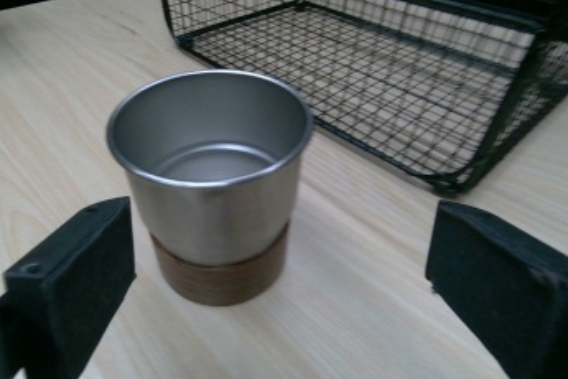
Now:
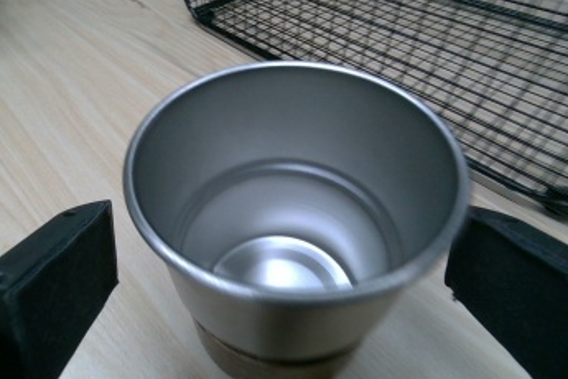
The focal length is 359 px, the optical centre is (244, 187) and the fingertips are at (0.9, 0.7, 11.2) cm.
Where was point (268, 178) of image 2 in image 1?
[211, 154]
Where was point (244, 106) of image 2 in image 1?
[192, 100]
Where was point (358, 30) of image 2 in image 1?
[307, 58]
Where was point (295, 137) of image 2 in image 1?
[229, 124]
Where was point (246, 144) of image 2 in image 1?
[195, 129]
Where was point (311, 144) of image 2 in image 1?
[240, 128]
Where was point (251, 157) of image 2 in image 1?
[198, 138]
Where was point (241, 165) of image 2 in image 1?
[191, 144]
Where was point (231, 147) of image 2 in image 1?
[184, 131]
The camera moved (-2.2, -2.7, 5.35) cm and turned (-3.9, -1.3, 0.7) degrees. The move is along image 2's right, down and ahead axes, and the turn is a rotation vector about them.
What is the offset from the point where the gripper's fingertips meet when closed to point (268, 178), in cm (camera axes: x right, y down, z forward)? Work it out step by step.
Match in image 1: (211, 154)
Lens distortion: small
Corrected for the turn = (211, 154) rotated by (3.9, 1.3, -0.7) degrees = (218, 130)
Parallax in x = 218 − 268 = -50 px
Pixels from centre = 218 − 244 = -26 px
Depth = (focal length × move right − pixels from centre × move ahead) ÷ parallax = (359 × (-2.2) − (-26) × 5.35) ÷ (-50) = (-789.8 − (-139.1)) ÷ (-50) = -650.7 ÷ (-50) = 13.0 cm
Right of the camera = (x − centre x) × depth ÷ focal length = (268 − 244) × 13.0 ÷ 359 = 0.9 cm
Down from the camera = (y − centre y) × depth ÷ focal length = (178 − 187) × 13.0 ÷ 359 = -0.3 cm
Offset = (right, down, depth) − fingertips = (0.9, -0.3, 13.0) − (0.9, 0.7, 11.2) = (0.0, -1.0, 1.8) cm
Between the fingers? no
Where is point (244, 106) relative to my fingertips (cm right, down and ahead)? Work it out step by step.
Match in image 1: (192, 100)
Lens distortion: small
Corrected for the turn = (192, 100) rotated by (3.9, 1.3, -0.7) degrees = (198, 75)
Parallax in x = 198 − 244 = -46 px
Pixels from centre = 198 − 244 = -46 px
Depth = (focal length × move right − pixels from centre × move ahead) ÷ parallax = (359 × (-2.2) − (-46) × 5.35) ÷ (-46) = (-789.8 − (-246.1)) ÷ (-46) = -543.7 ÷ (-46) = 11.8 cm
Right of the camera = (x − centre x) × depth ÷ focal length = (244 − 244) × 11.8 ÷ 359 = 0.0 cm
Down from the camera = (y − centre y) × depth ÷ focal length = (106 − 187) × 11.8 ÷ 359 = -2.7 cm
Offset = (right, down, depth) − fingertips = (0.0, -2.7, 11.8) − (0.9, 0.7, 11.2) = (-0.9, -3.4, 0.6) cm
Between the fingers? no
